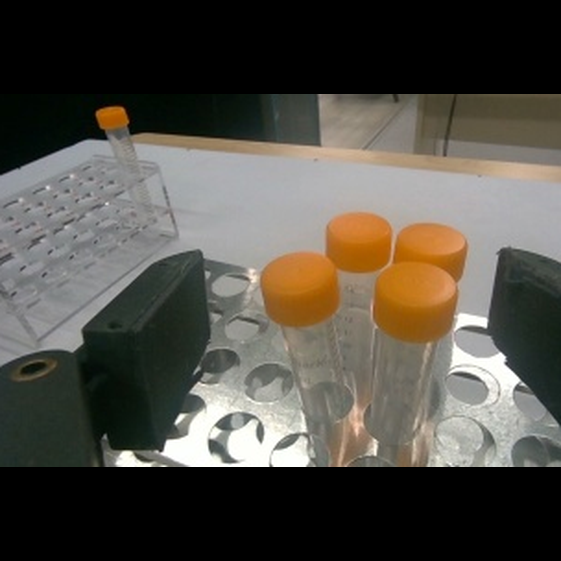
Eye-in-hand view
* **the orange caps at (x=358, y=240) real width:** 20 mm.
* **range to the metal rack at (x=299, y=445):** 130 mm.
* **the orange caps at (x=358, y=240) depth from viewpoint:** 120 mm.
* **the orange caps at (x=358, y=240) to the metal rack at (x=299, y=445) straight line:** 69 mm.
